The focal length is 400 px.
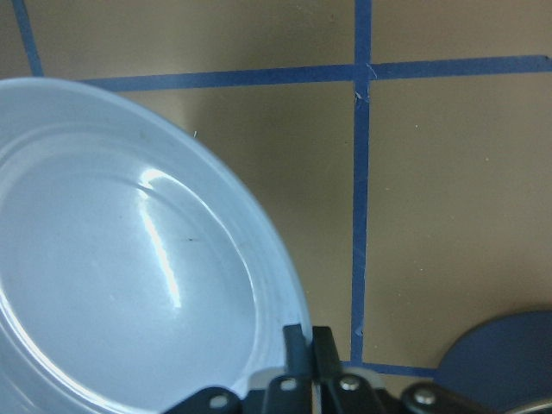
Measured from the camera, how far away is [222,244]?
178 millimetres

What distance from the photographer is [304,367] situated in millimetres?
126

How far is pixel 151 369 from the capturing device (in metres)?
0.20

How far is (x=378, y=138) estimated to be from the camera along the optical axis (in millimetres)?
266

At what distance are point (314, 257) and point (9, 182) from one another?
202mm

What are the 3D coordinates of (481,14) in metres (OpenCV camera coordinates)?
(0.118, -0.112, 0.229)

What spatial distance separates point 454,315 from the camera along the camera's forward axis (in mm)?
304

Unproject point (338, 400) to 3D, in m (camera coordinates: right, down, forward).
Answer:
(0.016, 0.051, 0.107)

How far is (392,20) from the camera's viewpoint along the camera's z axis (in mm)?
239

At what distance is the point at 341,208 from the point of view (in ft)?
0.95

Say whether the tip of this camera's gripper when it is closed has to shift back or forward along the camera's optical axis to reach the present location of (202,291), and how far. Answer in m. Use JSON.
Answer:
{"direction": "forward", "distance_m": 0.028}

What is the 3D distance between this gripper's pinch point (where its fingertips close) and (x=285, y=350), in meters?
0.03

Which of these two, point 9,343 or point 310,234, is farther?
point 310,234

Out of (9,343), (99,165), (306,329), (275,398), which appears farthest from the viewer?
(9,343)

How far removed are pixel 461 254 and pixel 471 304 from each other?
0.04m

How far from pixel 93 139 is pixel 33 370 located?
13.0cm

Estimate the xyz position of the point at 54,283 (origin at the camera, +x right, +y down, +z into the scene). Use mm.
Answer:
(-109, 37, 195)

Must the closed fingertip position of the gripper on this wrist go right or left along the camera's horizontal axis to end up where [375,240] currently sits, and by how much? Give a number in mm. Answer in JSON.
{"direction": "right", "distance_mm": 60}

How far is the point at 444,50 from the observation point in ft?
0.79

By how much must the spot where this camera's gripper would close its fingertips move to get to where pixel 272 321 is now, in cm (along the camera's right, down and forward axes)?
(-1.4, -0.7, 1.9)

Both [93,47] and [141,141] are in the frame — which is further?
[93,47]

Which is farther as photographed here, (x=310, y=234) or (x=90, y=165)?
(x=310, y=234)

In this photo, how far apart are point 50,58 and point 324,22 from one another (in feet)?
0.65

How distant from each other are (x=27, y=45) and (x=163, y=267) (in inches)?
8.69

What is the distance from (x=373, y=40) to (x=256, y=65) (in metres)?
0.08

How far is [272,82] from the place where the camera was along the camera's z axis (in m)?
0.27

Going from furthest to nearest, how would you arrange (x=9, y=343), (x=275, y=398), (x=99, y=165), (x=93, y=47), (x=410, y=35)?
1. (x=93, y=47)
2. (x=410, y=35)
3. (x=9, y=343)
4. (x=99, y=165)
5. (x=275, y=398)
